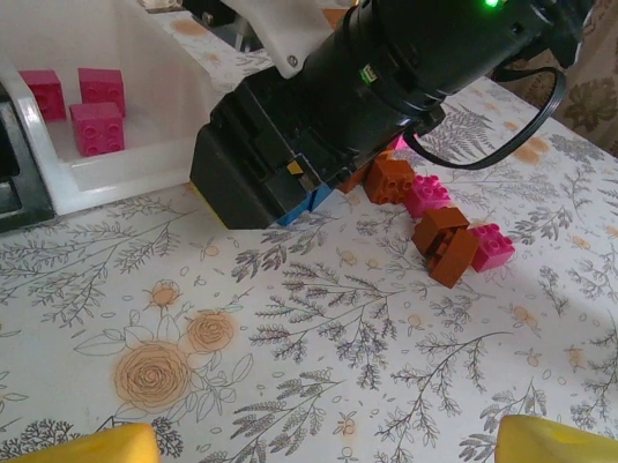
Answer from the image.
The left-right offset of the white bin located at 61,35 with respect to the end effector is 21 centimetres left.
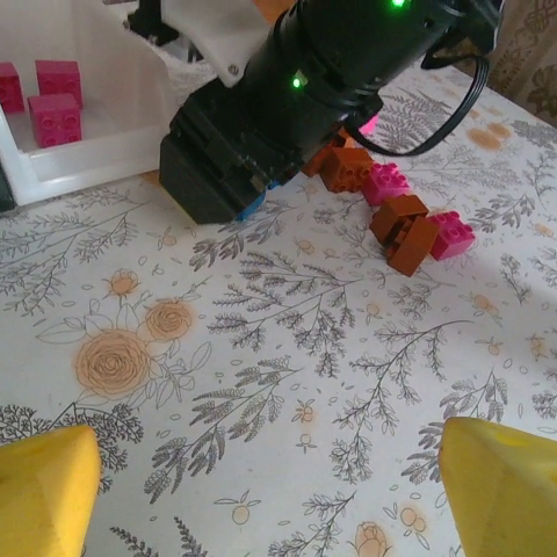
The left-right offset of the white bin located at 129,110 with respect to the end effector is 11 centimetres left.
